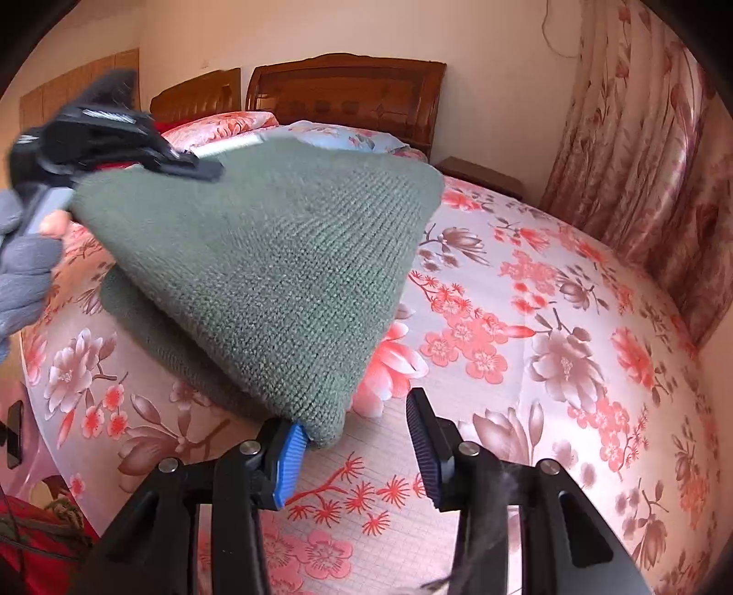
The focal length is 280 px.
[INFO] depth to point (463, 148) (millimeters): 1396
[INFO] point (492, 458)–point (230, 337) distance (millimeters): 93
[INFO] lens-to-point (492, 458) distance (millimeters): 68
[INFO] distance point (463, 148) to point (391, 134) (millimeters): 442
